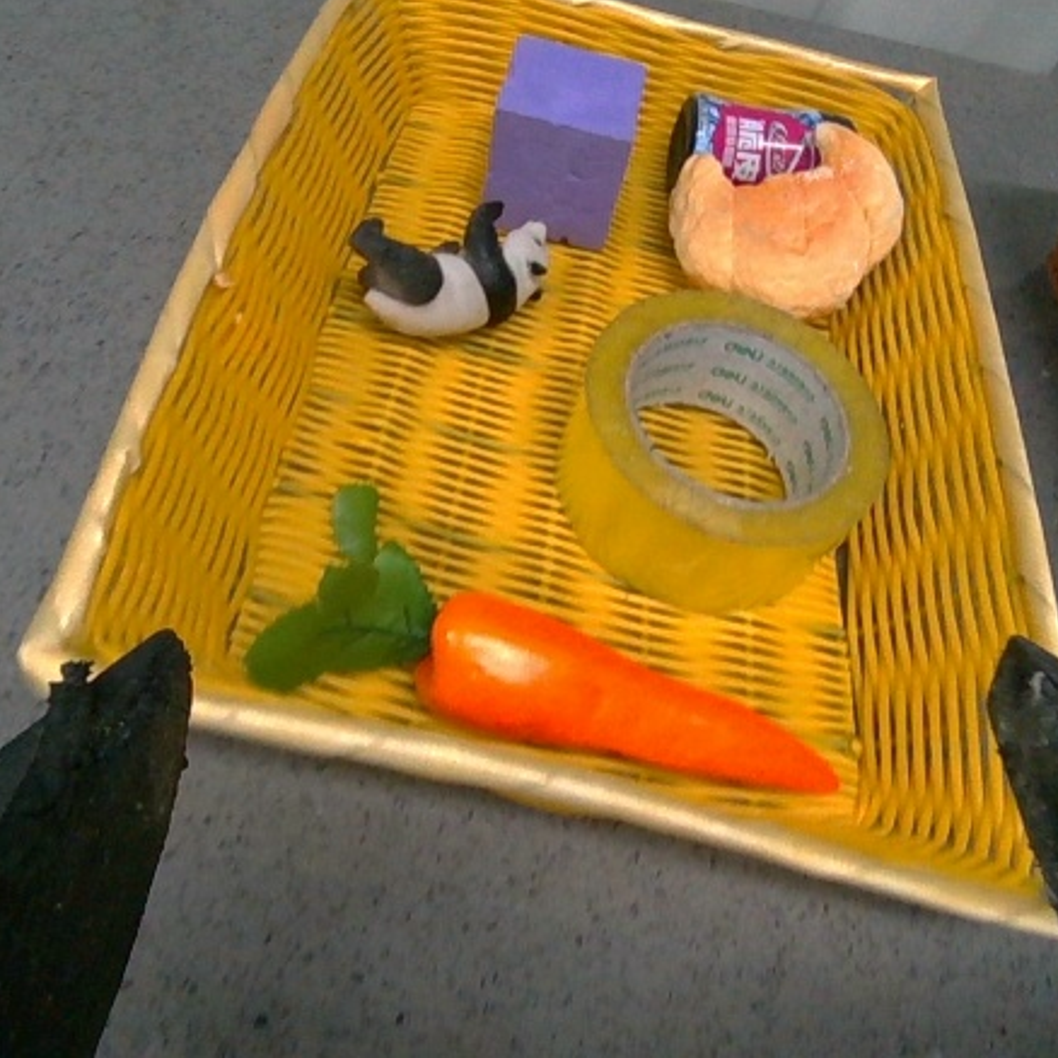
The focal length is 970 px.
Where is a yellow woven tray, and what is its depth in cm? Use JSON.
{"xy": [271, 399], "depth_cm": 33.7}
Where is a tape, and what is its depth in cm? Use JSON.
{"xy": [679, 539], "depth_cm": 30.6}
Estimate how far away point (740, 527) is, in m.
0.301
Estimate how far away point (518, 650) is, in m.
0.281
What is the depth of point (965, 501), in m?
0.332
